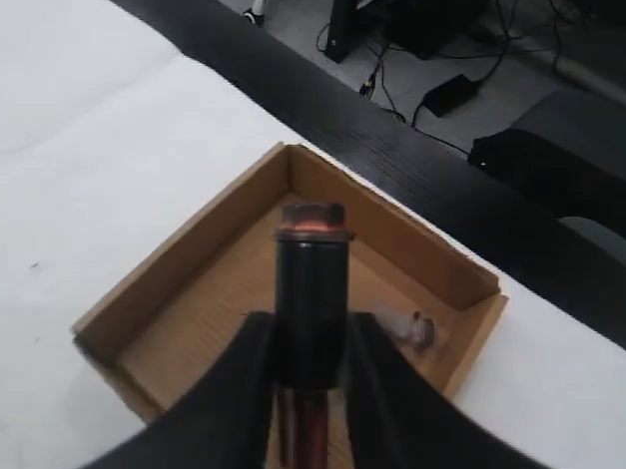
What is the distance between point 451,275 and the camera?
0.965ft

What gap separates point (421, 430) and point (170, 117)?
33.2cm

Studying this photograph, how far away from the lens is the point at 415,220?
294 mm

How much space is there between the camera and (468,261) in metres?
0.28

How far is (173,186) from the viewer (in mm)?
331

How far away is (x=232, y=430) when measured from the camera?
0.07 metres

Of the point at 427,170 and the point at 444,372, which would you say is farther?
the point at 427,170

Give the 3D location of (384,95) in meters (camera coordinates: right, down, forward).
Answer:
(0.213, -0.412, 1.435)

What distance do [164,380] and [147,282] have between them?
54mm

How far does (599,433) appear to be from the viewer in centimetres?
28.4

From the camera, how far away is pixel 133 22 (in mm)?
405

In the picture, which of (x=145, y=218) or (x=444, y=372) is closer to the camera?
(x=444, y=372)

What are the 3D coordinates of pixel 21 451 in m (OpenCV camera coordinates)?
(-0.143, 0.106, 0.246)

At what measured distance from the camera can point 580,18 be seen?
174.0cm

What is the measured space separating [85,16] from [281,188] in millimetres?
235

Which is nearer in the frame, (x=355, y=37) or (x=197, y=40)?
(x=197, y=40)

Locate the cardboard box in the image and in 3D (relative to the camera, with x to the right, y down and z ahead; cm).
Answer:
(192, 264), at (-7.2, 1.8, 29.3)

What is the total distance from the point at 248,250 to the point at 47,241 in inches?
4.75
